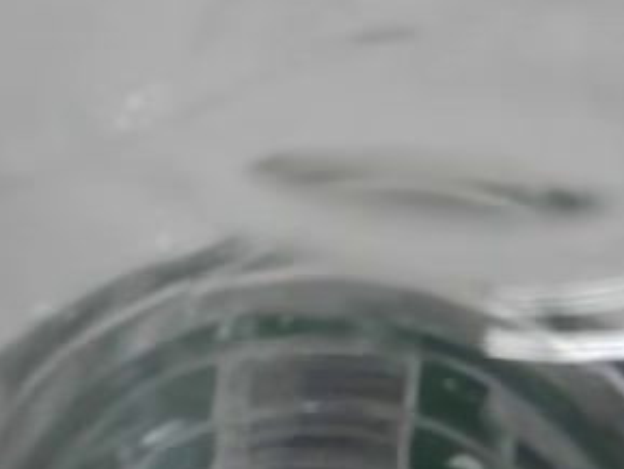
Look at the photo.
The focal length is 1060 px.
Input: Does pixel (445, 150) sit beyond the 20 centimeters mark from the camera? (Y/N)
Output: Y
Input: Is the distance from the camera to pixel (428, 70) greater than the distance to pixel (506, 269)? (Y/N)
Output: Y
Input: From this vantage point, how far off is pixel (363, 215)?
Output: 29.4 centimeters
